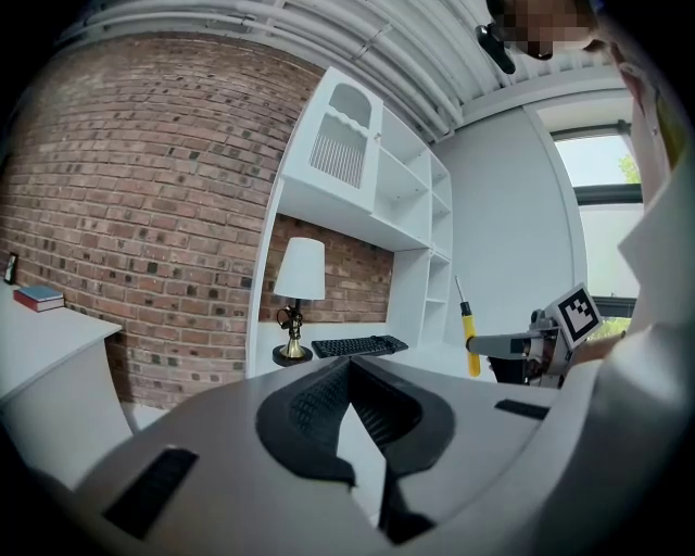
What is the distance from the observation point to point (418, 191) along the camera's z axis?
0.801 meters

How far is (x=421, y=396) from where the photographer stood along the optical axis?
0.185 ft

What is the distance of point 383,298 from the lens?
1014 mm

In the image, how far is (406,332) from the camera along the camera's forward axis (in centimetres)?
79.0

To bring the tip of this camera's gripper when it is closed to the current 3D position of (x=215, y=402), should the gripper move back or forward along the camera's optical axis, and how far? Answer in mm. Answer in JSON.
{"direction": "back", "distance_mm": 64}

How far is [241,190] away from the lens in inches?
22.08

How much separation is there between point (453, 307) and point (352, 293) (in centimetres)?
73.4

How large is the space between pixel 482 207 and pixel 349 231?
3.481ft

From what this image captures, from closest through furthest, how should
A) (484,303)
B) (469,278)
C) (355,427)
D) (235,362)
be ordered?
(355,427)
(235,362)
(484,303)
(469,278)

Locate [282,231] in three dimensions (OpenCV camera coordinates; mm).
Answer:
(-275, -194, 664)

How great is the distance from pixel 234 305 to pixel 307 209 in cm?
46.9

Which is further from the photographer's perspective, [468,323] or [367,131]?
[367,131]

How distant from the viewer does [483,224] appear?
0.943 metres

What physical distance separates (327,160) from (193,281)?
2.074ft

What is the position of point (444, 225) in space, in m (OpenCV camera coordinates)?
(0.633, -0.336, 0.949)

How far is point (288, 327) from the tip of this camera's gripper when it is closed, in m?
0.481

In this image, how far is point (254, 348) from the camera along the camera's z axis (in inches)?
13.65

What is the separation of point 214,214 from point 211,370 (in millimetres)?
630

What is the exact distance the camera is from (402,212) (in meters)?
0.891

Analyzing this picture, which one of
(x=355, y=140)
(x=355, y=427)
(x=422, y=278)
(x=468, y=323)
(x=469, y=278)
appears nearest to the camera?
(x=468, y=323)

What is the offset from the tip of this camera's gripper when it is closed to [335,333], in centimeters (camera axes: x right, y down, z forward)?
(-6.3, 20.6, 61.2)

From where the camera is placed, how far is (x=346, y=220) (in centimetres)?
61.1

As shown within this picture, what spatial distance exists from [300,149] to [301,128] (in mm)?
78

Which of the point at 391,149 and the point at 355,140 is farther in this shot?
the point at 391,149

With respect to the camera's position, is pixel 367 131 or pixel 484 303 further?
pixel 484 303

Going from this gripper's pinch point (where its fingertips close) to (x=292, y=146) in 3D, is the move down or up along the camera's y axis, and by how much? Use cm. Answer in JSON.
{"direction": "up", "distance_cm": 40.7}

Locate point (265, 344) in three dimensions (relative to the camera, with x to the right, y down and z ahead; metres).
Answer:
(-0.294, 0.245, 0.532)
